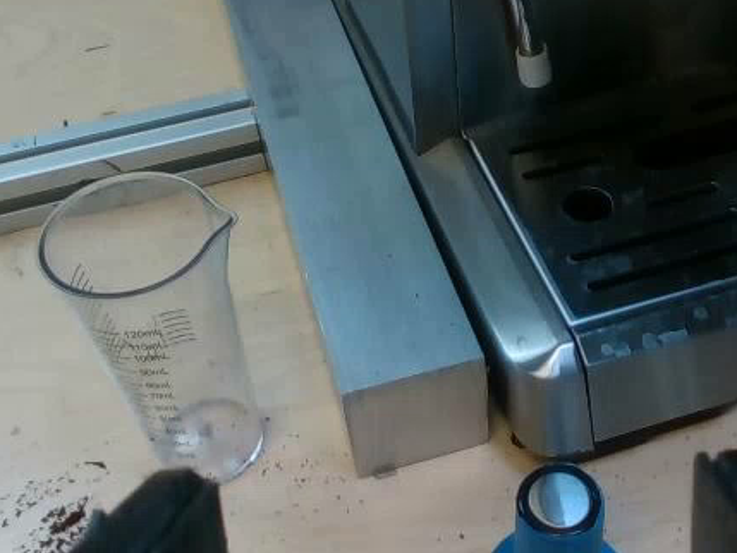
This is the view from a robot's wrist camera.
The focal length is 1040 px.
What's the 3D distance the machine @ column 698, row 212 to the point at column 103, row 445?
24.3 cm.
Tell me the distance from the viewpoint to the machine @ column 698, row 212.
38.2 cm.
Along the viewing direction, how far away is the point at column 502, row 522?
36.5 cm.
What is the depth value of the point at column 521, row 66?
40.5 cm.
